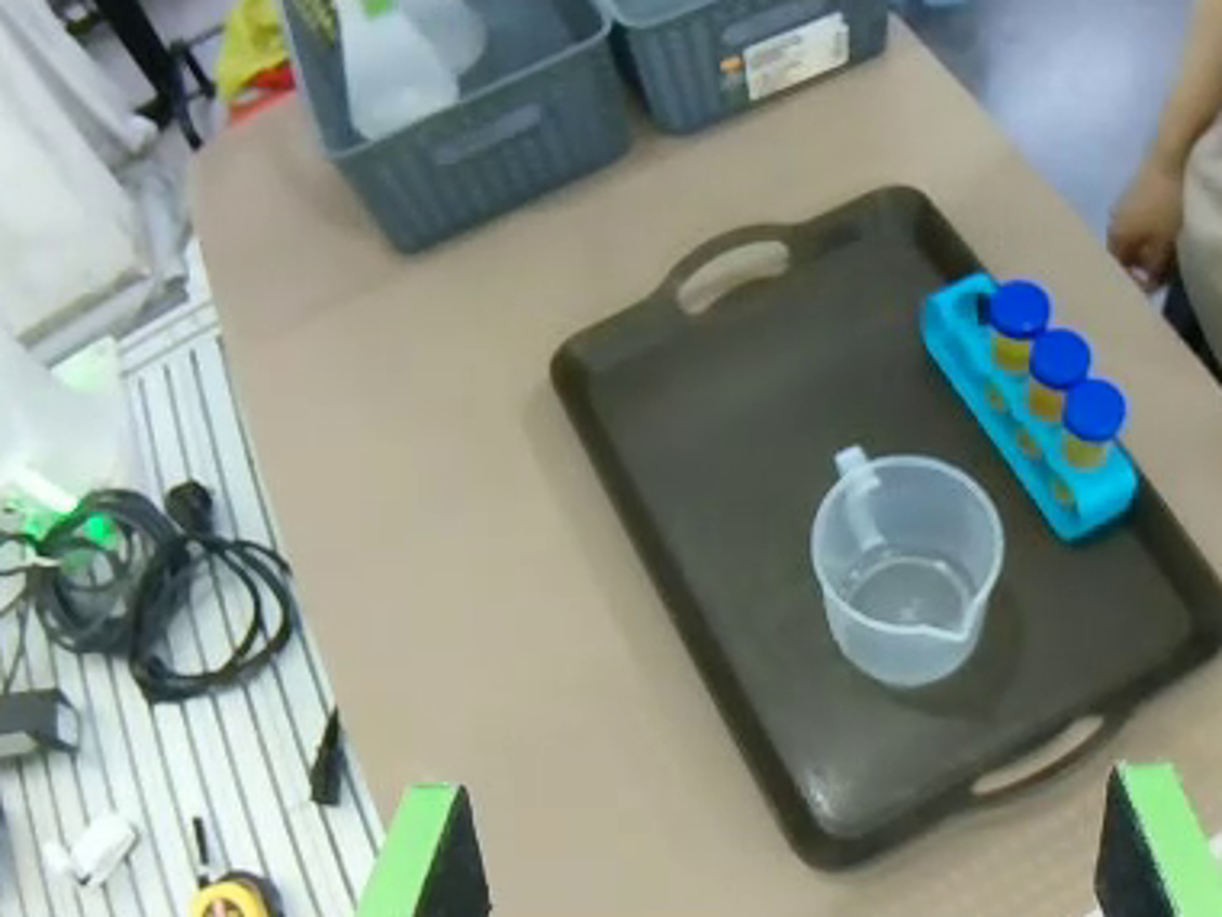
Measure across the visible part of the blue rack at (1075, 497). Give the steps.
True size ≈ 17.6 cm
Edges: (947, 288), (1111, 523)
Apparent size = sqrt((1111 - 947)^2 + (523 - 288)^2) = 287 px
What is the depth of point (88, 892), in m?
0.786
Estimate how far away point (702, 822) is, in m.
0.640
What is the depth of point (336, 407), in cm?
80.0
